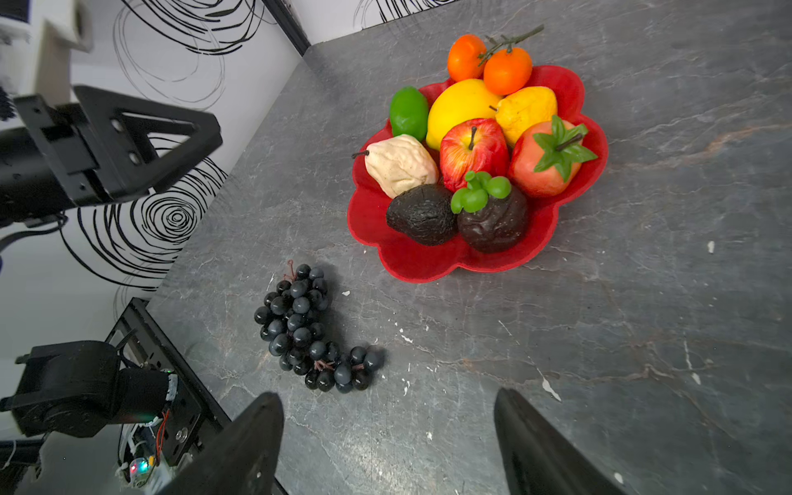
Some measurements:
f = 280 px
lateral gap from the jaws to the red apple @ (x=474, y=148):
Right: 0.083 metres
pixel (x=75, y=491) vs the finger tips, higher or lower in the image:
Lower
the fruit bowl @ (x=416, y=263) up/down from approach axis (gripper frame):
Down: 0.050 metres
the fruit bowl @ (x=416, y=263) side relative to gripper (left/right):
Right
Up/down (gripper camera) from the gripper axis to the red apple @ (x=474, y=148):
Up
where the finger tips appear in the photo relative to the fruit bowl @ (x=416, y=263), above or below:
Below
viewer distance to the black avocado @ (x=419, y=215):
0.267 metres
